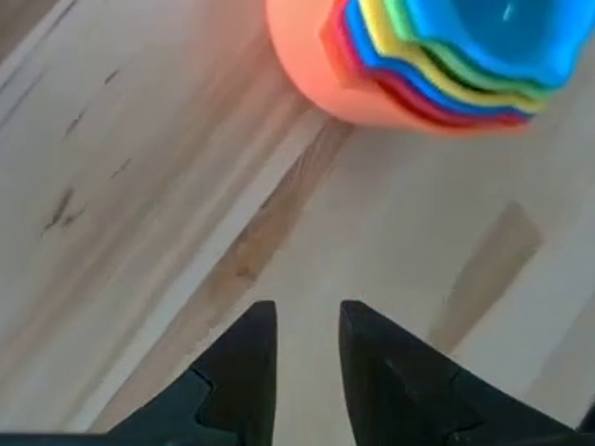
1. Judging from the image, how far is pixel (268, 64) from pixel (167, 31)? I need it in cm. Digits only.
3.5
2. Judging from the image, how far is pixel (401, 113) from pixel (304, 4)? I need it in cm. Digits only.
3.8
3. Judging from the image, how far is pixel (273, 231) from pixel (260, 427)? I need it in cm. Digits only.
12.4
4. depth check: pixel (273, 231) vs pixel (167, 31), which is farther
pixel (273, 231)
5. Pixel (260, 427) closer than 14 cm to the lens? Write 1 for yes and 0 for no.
1
